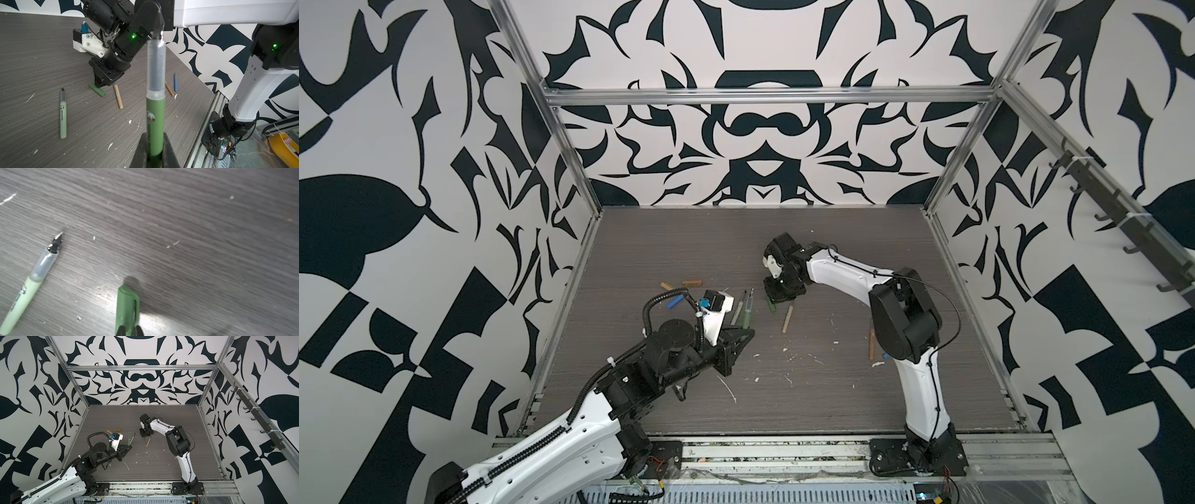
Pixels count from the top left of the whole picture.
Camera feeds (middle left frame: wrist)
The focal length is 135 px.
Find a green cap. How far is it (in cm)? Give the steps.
Location: (127, 306)
Opposite edges: (115, 322), (138, 323)
Size in pixels = sqrt((138 - 115)**2 + (323 - 322)**2) = 23 px
True size ~ 1.8 cm
Distance from the camera = focal length * true size / size in pixels = 135 * 1.8 / 23 = 10.6 cm
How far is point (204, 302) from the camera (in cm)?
9.7
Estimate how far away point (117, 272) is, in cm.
10.7
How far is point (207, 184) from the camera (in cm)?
8.3
